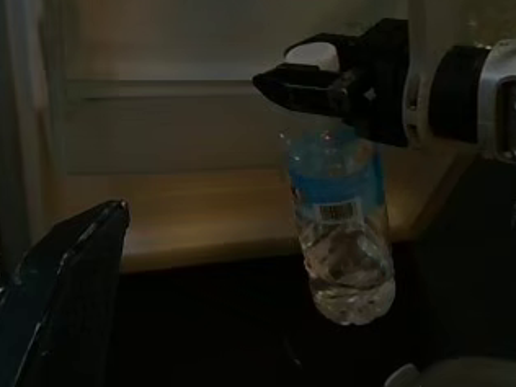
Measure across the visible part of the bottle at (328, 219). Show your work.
Actual span ≈ 6.3 cm
Opposite edges: (296, 224), (386, 211)
Span in pixels = √((386 − 296)² + (224 − 211)²) = 91 px
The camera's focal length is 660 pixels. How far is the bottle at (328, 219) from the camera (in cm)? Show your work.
Depth = focal length × actual span / span in pixels = 660 × 6.3 / 91 = 45.7 cm
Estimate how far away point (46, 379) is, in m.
0.070
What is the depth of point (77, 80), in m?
0.511
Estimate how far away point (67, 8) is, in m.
0.477
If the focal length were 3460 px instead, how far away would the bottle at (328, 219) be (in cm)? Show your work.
Depth = focal length × actual span / span in pixels = 3460 × 6.3 / 91 = 239.5 cm
